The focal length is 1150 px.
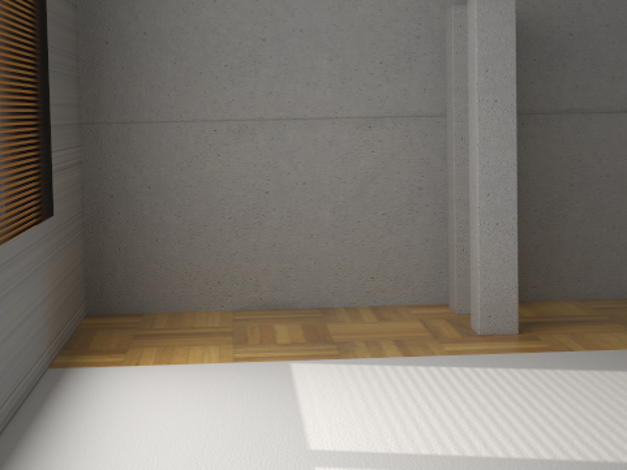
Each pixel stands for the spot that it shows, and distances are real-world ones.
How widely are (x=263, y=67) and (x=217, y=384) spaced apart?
7.51ft

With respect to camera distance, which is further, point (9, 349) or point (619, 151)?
point (619, 151)

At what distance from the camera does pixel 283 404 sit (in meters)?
4.50

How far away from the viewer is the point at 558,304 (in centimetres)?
664

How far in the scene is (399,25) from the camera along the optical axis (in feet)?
21.4

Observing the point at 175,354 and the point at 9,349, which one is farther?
the point at 175,354

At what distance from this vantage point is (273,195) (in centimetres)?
657

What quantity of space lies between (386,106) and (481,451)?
3.08m

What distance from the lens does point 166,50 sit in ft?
21.1

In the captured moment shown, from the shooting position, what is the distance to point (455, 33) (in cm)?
619

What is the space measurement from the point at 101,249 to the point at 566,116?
277 centimetres

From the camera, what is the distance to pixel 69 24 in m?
6.07

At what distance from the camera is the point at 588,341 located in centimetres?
557

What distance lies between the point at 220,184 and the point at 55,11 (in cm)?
145

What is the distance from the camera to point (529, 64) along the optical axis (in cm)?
659

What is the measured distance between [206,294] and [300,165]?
0.91m

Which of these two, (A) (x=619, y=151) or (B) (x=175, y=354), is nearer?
(B) (x=175, y=354)

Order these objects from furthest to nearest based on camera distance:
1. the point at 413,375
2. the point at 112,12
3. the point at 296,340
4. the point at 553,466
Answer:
the point at 112,12 > the point at 296,340 > the point at 413,375 > the point at 553,466

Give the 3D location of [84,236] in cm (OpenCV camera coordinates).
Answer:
(-130, 1, 650)

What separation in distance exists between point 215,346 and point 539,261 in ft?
7.01

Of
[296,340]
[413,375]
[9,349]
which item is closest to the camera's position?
[9,349]

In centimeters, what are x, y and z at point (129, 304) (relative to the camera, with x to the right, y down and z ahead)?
(-105, 39, 658)

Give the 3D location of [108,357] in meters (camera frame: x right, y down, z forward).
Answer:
(-0.96, 0.57, 5.42)
